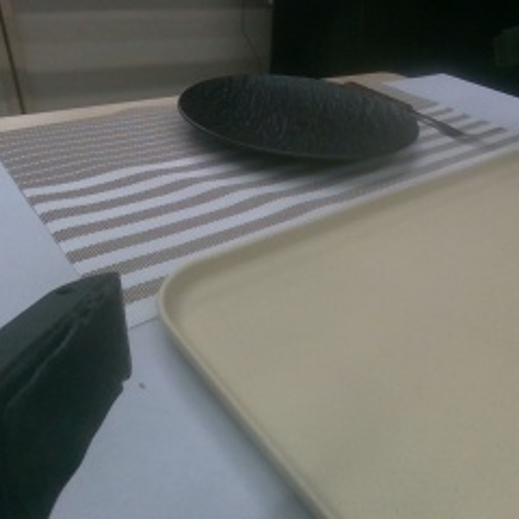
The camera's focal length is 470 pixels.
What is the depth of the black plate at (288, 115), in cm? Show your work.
Physical span ~ 20.6 cm
Edges: (178, 104), (419, 130)
Span in the image = sqrt((419 - 178)**2 + (130 - 104)**2) = 242 px
Distance = focal length * physical span / span in the image = 470 * 20.6 / 242 = 40.0 cm
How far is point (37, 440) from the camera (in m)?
0.064
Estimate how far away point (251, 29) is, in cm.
169.9
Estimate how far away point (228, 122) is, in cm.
40.2
